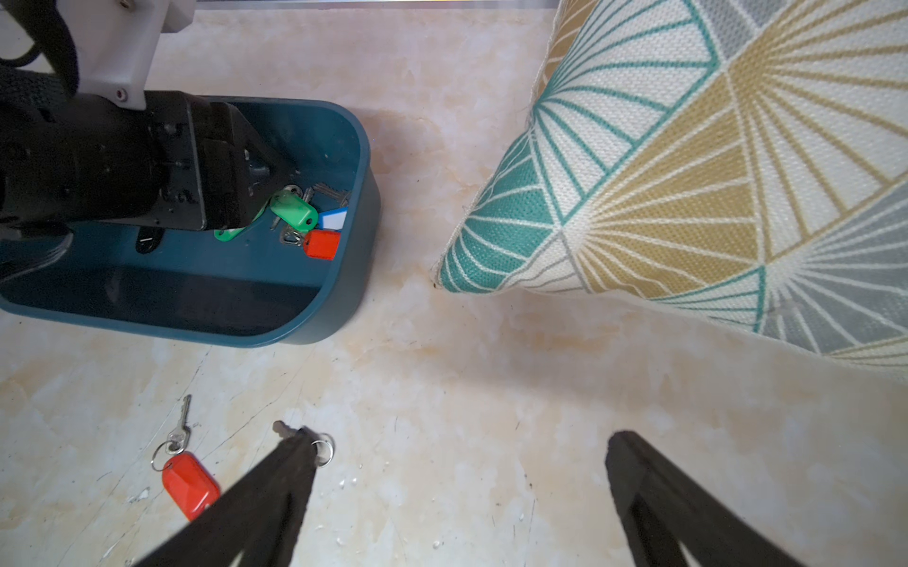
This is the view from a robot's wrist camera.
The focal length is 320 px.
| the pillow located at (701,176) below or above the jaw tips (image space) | Above. |
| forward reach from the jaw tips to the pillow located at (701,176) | 6.3 cm. |
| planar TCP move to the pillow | 9.2 cm right; 6.7 cm up. |
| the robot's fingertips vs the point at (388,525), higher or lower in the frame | Higher. |
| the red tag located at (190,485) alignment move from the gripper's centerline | 17.9 cm left; 12.1 cm down. |
